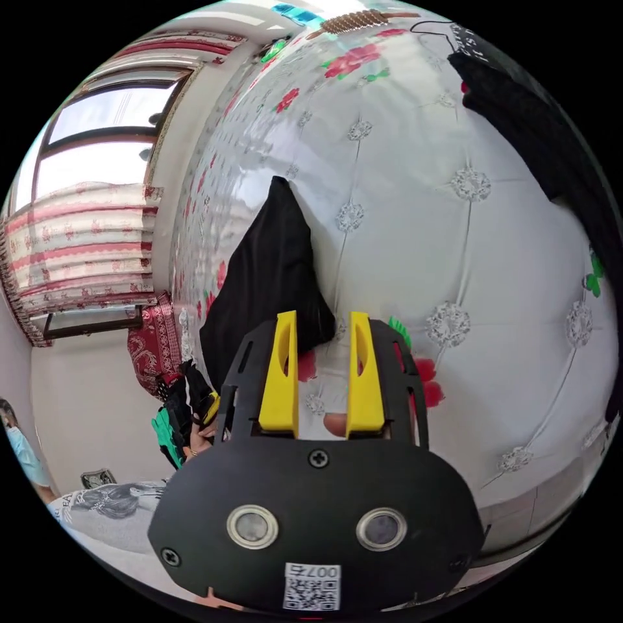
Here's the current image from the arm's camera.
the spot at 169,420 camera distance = 85.7 centimeters
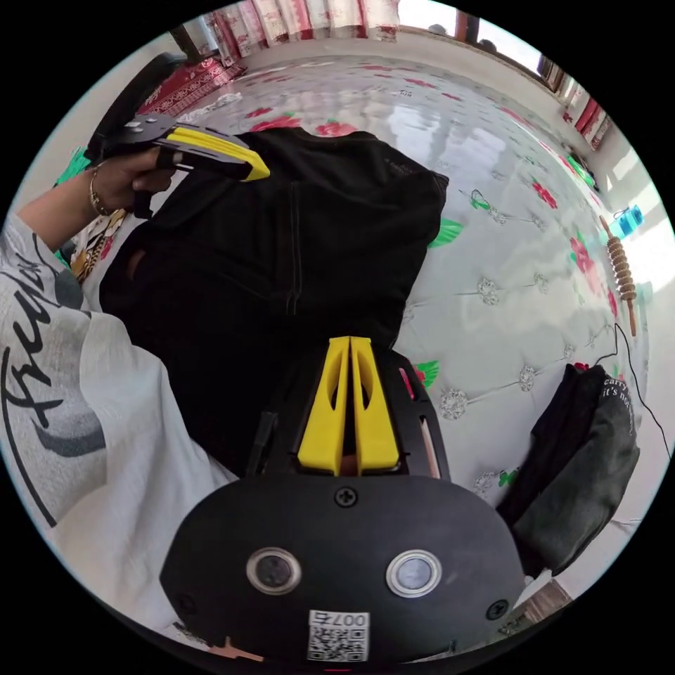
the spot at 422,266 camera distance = 20.8 centimeters
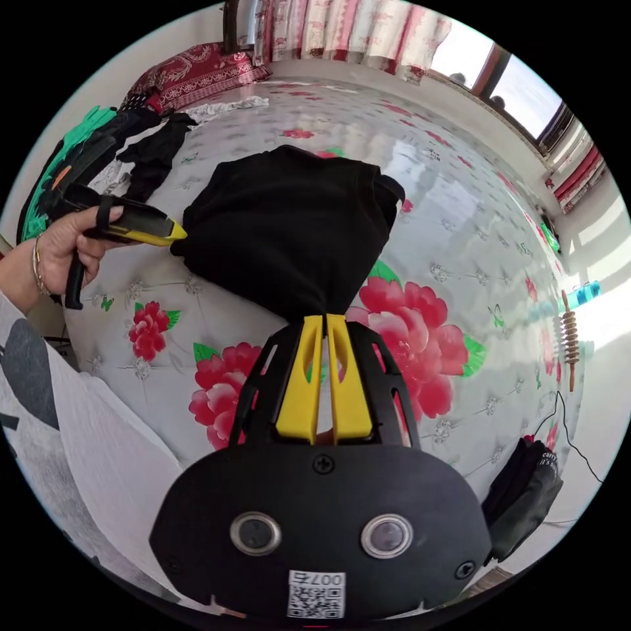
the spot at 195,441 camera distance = 16.4 centimeters
